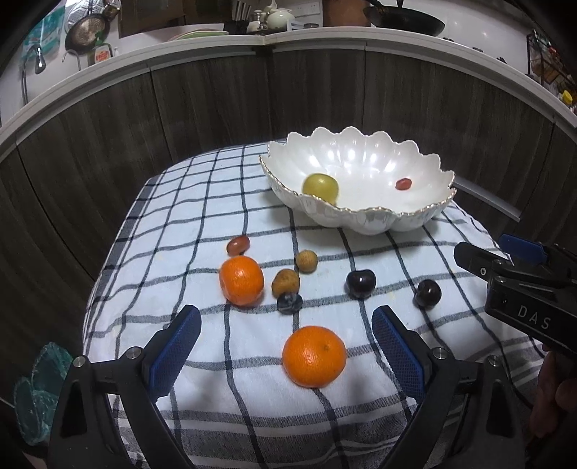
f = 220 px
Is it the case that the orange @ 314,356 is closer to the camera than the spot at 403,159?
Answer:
Yep.
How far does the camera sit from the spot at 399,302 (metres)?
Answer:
0.189 metres.
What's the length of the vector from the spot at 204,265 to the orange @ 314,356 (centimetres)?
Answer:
16.0 centimetres.
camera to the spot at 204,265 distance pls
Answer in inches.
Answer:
9.3 inches.
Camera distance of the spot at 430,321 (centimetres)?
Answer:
16.8 centimetres.
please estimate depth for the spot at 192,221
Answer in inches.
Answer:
11.7 inches.
